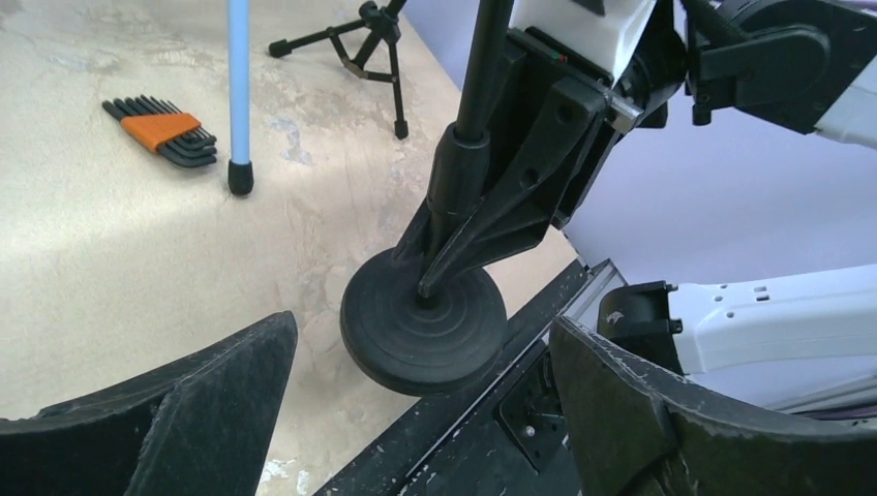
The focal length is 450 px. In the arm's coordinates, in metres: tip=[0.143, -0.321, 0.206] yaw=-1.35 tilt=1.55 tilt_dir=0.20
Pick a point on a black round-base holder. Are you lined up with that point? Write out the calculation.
Black round-base holder: at (424, 345)
Going straight down, the gripper lands at: (243, 459)
Error right in the image ≈ 0.062 m
Error up in the image ≈ 0.053 m
Image right, in the arm's axes = (cos(yaw), sin(yaw)) = (cos(-1.35), sin(-1.35)) = (0.219, -0.976)
Image up, in the arm's axes = (-sin(yaw), cos(yaw)) = (0.976, 0.219)
Move = error right × image right + error up × image up = 0.062 × (0.219, -0.976) + 0.053 × (0.976, 0.219) = (0.065, -0.049) m
Target = tip + move = (0.143, -0.321) + (0.065, -0.049) = (0.208, -0.370) m
Distance to move = √(0.065² + (-0.049)²) = 0.081 m
Lined up (within 0.02 m)? 0.081 ≥ 0.02, so no
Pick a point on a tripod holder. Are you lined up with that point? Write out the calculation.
Tripod holder: at (379, 20)
Going straight down, the gripper lands at: (243, 459)
Error right in the image ≈ -0.008 m, after correcting for the viewing angle (in raw pixels, the point is right of the landing spot)
Error up in the image ≈ 0.411 m
Image right, in the arm's axes = (cos(yaw), sin(yaw)) = (cos(-1.35), sin(-1.35)) = (0.219, -0.976)
Image up, in the arm's axes = (-sin(yaw), cos(yaw)) = (0.976, 0.219)
Move = error right × image right + error up × image up = -0.008 × (0.219, -0.976) + 0.411 × (0.976, 0.219) = (0.399, 0.098) m
Target = tip + move = (0.143, -0.321) + (0.399, 0.098) = (0.542, -0.223) m
Distance to move = √(0.399² + 0.098²) = 0.411 m
Lined up (within 0.02 m)? 0.411 ≥ 0.02, so no
